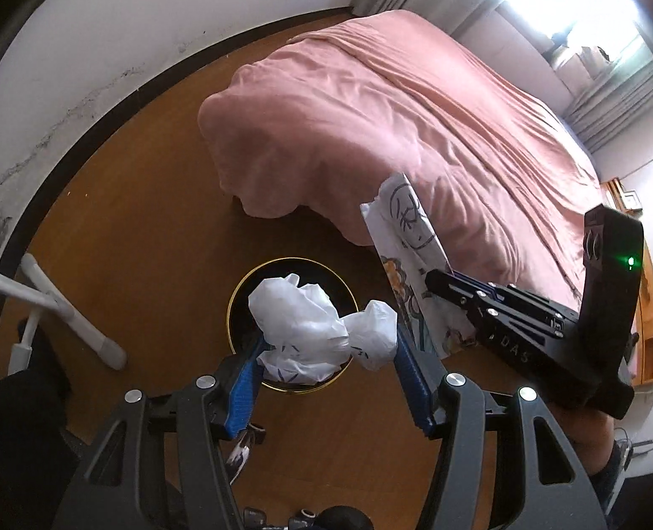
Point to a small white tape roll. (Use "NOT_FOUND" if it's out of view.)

NOT_FOUND

